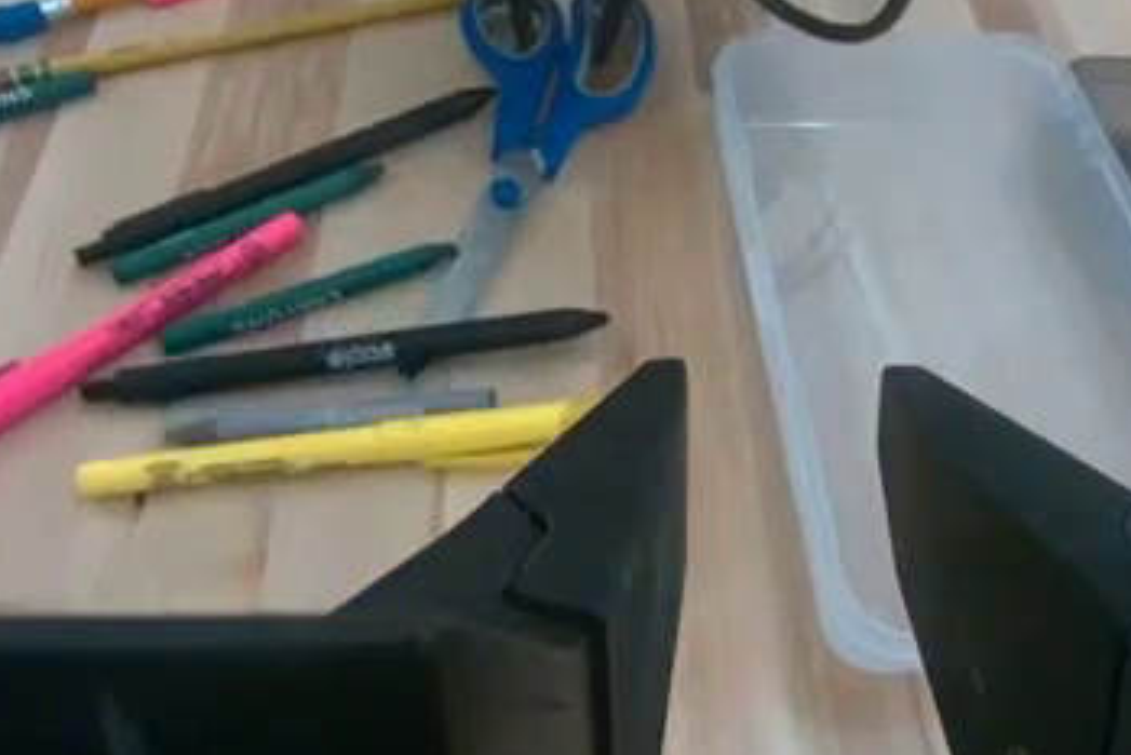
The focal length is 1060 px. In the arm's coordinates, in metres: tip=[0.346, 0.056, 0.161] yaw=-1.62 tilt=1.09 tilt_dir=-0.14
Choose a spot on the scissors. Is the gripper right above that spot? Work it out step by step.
Scissors: pixel (565, 95)
Where the gripper would land: below the image
Offset right in the image ≈ -0.028 m
Offset up in the image ≈ 0.231 m
Image right, in the arm's axes = (cos(yaw), sin(yaw)) = (cos(-1.62), sin(-1.62)) = (-0.049, -0.999)
Image up, in the arm's axes = (-sin(yaw), cos(yaw)) = (0.999, -0.049)
Move = offset right × image right + offset up × image up = -0.028 × (-0.049, -0.999) + 0.231 × (0.999, -0.049) = (0.232, 0.017) m
New position = tip + move = (0.346, 0.056) + (0.232, 0.017) = (0.578, 0.073) m
Length of the move = √(0.232² + 0.017²) = 0.233 m
Lined up (within 0.02 m)? 0.233 ≥ 0.02, so no
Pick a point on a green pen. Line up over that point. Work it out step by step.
Green pen: pixel (205, 328)
Where the gripper would land: below the image
Offset right in the image ≈ -0.122 m
Offset up in the image ≈ 0.117 m
Image right, in the arm's axes = (cos(yaw), sin(yaw)) = (cos(-1.62), sin(-1.62)) = (-0.049, -0.999)
Image up, in the arm's axes = (-sin(yaw), cos(yaw)) = (0.999, -0.049)
Move = offset right × image right + offset up × image up = -0.122 × (-0.049, -0.999) + 0.117 × (0.999, -0.049) = (0.123, 0.116) m
New position = tip + move = (0.346, 0.056) + (0.123, 0.116) = (0.469, 0.172) m
Length of the move = √(0.123² + 0.116²) = 0.169 m
Lined up before moving (within 0.02 m)? 0.169 ≥ 0.02, so no
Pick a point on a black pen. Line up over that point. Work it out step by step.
Black pen: pixel (406, 348)
Where the gripper would land: below the image
Offset right in the image ≈ -0.065 m
Offset up in the image ≈ 0.117 m
Image right, in the arm's axes = (cos(yaw), sin(yaw)) = (cos(-1.62), sin(-1.62)) = (-0.049, -0.999)
Image up, in the arm's axes = (-sin(yaw), cos(yaw)) = (0.999, -0.049)
Move = offset right × image right + offset up × image up = -0.065 × (-0.049, -0.999) + 0.117 × (0.999, -0.049) = (0.120, 0.059) m
New position = tip + move = (0.346, 0.056) + (0.120, 0.059) = (0.466, 0.115) m
Length of the move = √(0.120² + 0.059²) = 0.134 m
Lined up before moving (within 0.02 m)? 0.134 ≥ 0.02, so no
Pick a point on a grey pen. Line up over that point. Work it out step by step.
Grey pen: pixel (199, 426)
Where the gripper would land: below the image
Offset right in the image ≈ -0.115 m
Offset up in the image ≈ 0.088 m
Image right, in the arm's axes = (cos(yaw), sin(yaw)) = (cos(-1.62), sin(-1.62)) = (-0.049, -0.999)
Image up, in the arm's axes = (-sin(yaw), cos(yaw)) = (0.999, -0.049)
Move = offset right × image right + offset up × image up = -0.115 × (-0.049, -0.999) + 0.088 × (0.999, -0.049) = (0.094, 0.111) m
New position = tip + move = (0.346, 0.056) + (0.094, 0.111) = (0.440, 0.167) m
Length of the move = √(0.094² + 0.111²) = 0.145 m
Lined up before moving (within 0.02 m)? 0.145 ≥ 0.02, so no
